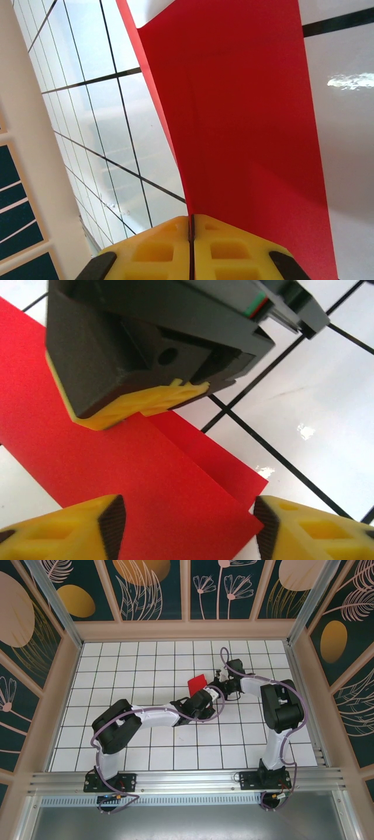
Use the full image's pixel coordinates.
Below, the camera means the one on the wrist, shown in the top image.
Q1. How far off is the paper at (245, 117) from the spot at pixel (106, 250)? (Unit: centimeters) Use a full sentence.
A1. The real-world distance between the spot at pixel (106, 250) and the paper at (245, 117) is approximately 7.4 centimeters.

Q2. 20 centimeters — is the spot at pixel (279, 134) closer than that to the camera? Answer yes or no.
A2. yes

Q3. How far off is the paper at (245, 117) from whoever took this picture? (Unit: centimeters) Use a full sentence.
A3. From where the picture was taken, the paper at (245, 117) is about 10.2 centimeters away.

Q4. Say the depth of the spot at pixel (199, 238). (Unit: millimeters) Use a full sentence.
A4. The spot at pixel (199, 238) lies at roughly 70 millimeters from the camera.

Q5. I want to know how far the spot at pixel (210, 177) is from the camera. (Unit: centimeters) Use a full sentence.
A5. Measured from the camera, the spot at pixel (210, 177) is 13.6 centimeters away.

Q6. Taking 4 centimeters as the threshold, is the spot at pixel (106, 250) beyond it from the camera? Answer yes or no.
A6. yes

